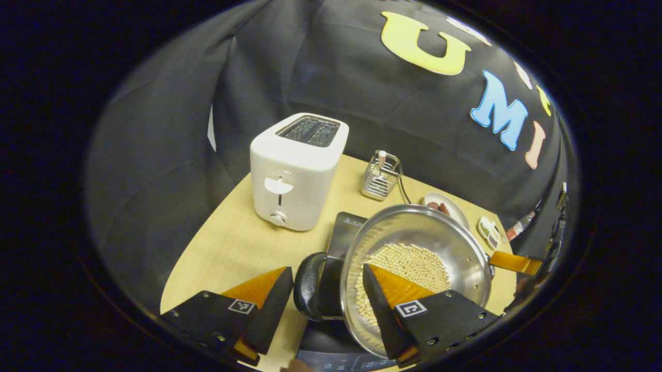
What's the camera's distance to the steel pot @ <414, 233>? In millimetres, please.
253 millimetres

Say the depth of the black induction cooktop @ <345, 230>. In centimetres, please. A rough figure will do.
27 centimetres

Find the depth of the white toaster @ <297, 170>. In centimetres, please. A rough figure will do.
20 centimetres

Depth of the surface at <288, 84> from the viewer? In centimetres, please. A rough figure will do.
44 centimetres

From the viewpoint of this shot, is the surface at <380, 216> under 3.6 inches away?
no

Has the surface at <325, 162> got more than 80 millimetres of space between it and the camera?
yes

